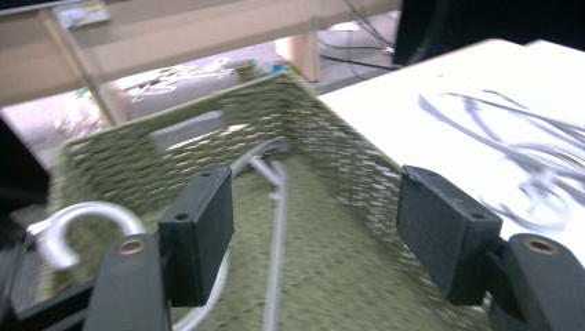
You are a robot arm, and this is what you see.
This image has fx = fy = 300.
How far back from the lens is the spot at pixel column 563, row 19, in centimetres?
100.8

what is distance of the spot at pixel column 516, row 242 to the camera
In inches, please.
2.6

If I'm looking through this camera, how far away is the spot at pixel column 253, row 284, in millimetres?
291

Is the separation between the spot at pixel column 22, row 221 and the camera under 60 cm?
nope

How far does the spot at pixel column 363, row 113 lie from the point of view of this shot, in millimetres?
503

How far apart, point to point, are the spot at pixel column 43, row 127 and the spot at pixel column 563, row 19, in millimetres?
2574

